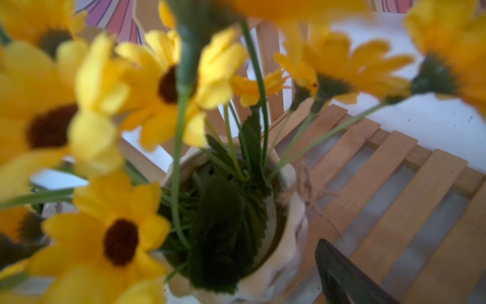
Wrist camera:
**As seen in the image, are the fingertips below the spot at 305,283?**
no

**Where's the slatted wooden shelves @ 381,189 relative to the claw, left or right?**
right

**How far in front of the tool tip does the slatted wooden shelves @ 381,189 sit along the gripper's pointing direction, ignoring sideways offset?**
roughly 2.3 inches

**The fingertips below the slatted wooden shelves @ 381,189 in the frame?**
yes

